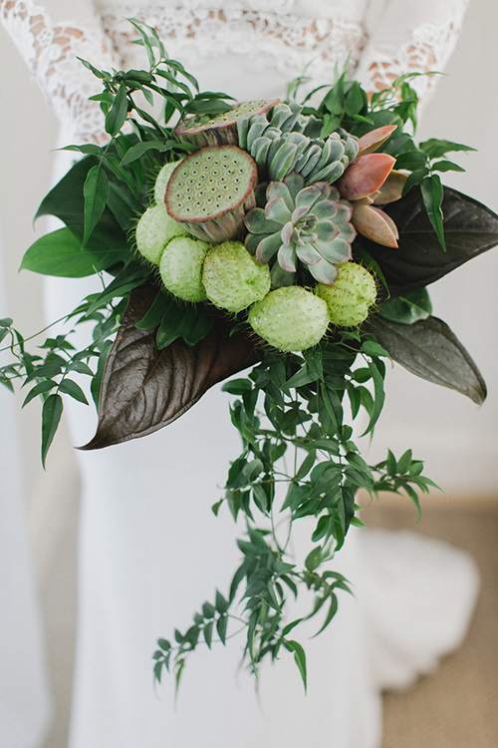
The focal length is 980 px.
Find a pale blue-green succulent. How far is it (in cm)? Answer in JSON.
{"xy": [294, 146], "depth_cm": 78.6}
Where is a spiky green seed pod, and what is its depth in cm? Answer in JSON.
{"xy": [290, 318], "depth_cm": 79.7}
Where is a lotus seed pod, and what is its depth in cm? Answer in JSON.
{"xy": [220, 125], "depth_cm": 81.1}
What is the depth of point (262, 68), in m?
1.226
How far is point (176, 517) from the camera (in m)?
1.331
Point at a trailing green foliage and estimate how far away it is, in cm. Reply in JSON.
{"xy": [295, 491], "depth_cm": 89.5}
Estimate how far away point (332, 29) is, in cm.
124.0
